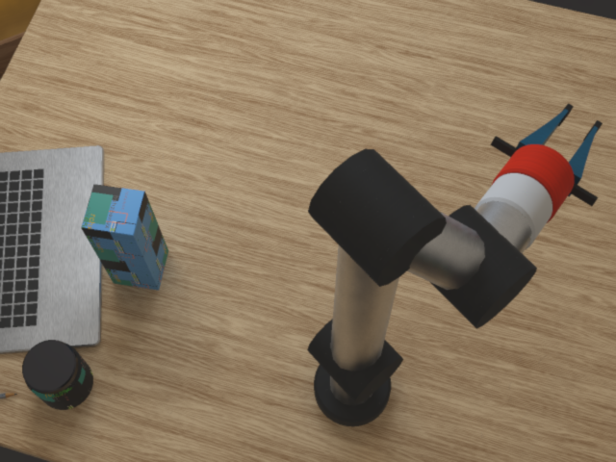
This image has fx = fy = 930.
### Kindly provide the distance between the spot at x=495, y=281 and the jar at x=57, y=374. Answer in m.
Just about 0.66 m.

### quick check: the spot at x=495, y=281 or the spot at x=185, y=414 closer to cam?
The spot at x=495, y=281 is in front.

### What is the true 3D distance from the box at x=125, y=236 to the spot at x=461, y=423, in m?
About 0.54 m apart.

### what is distance of the spot at x=319, y=307 to the camera
Answer in m.
Close to 1.40 m.

### Q: distance between the spot at x=606, y=263 and the spot at x=185, y=414, in m?
Somewhere around 0.67 m.

